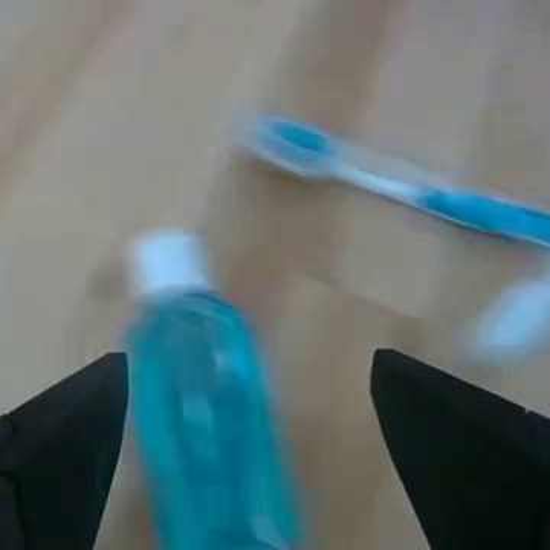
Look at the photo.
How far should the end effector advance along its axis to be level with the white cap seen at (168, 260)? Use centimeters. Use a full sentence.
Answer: In the gripper's forward direction, the gap from the tips to the white cap seen at (168, 260) measures 4.5 centimetres.
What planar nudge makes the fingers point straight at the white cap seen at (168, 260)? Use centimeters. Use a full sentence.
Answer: In the wrist camera view, aligning the jaws with the white cap seen at (168, 260) takes a move of 2.3 centimetres left and 1.0 centimetres up.
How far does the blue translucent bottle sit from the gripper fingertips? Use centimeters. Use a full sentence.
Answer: Measured at the fingertips, my distance to the blue translucent bottle is 4.2 centimetres.
